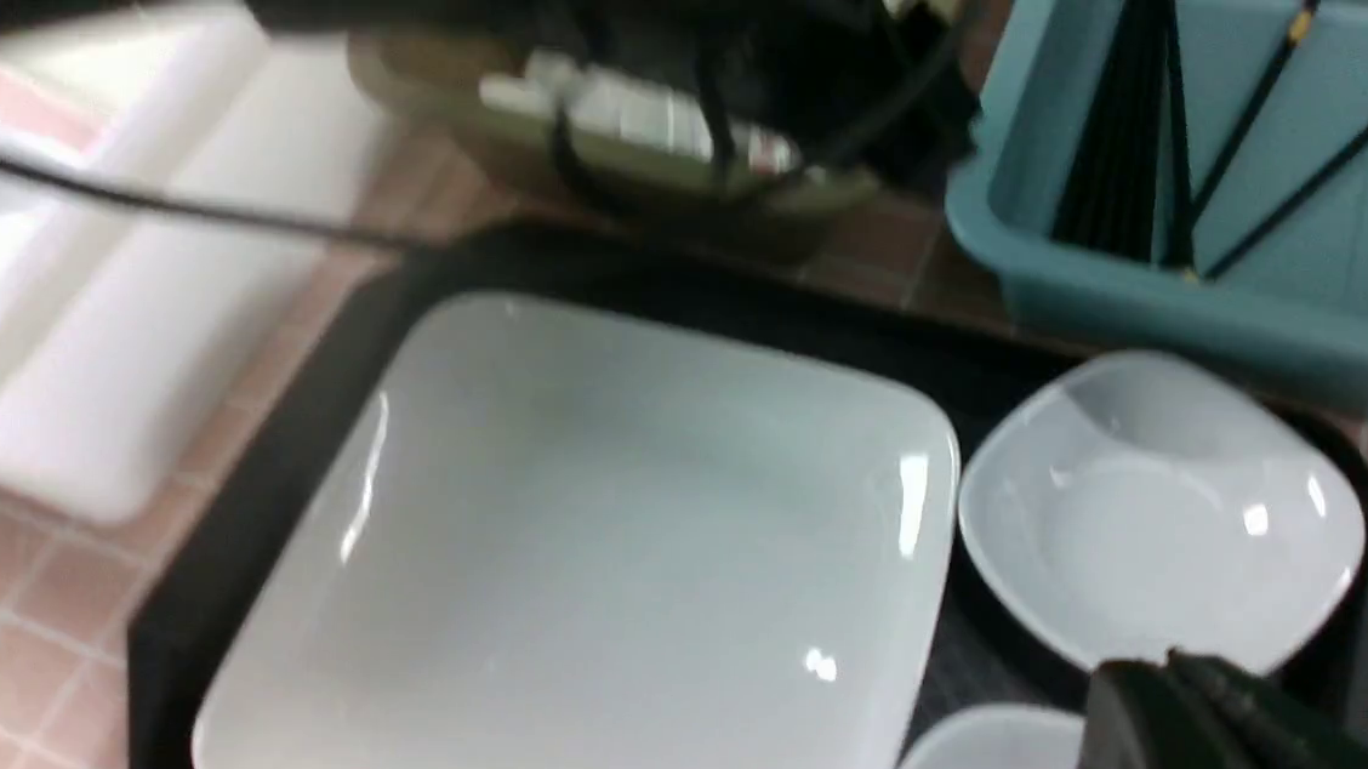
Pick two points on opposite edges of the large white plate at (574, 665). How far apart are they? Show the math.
Real size ≈ 24.3 cm
Opposite edges: (287, 548), (916, 692)
Apparent size = √((916 − 287)² + (692 − 548)²) = 645 px
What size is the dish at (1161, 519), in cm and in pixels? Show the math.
Real size ≈ 12.5 cm
Opposite edges: (1011, 414), (1303, 642)
Apparent size = √((1303 − 1011)² + (642 − 414)²) = 370 px
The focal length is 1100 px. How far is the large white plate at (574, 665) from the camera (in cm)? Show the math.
Depth = focal length × real size / apparent size = 1100 × 24.3 / 645 = 41.4 cm
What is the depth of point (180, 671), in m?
0.40
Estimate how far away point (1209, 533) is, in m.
0.41
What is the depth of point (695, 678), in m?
0.40
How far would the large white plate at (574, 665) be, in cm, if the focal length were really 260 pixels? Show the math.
Depth = focal length × real size / apparent size = 260 × 24.3 / 645 = 9.8 cm
